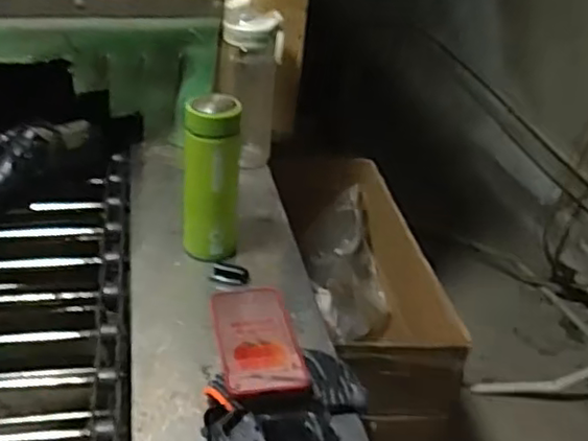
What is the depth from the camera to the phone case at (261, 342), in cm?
68.1
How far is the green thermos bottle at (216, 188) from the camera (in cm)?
77.8
